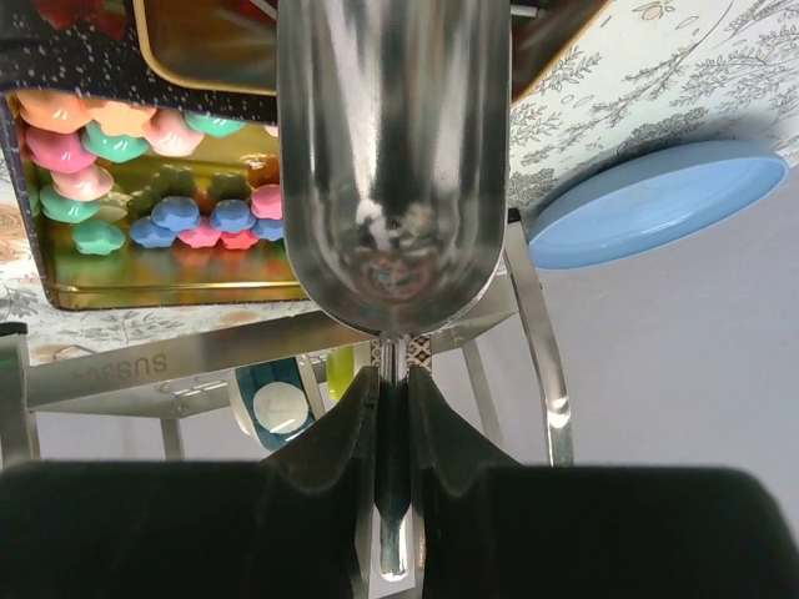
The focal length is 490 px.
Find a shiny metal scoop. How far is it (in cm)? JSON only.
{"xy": [395, 86], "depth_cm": 11.0}
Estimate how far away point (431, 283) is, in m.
0.12
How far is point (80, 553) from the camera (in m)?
0.03
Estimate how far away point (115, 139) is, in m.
0.19
